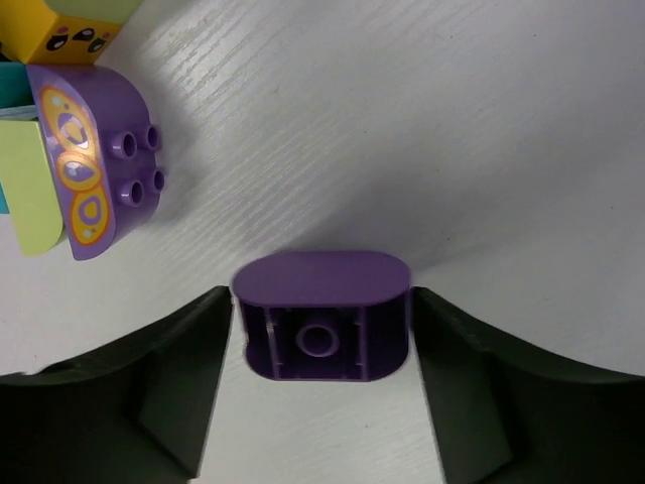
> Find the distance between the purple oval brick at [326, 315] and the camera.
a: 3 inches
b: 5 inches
b
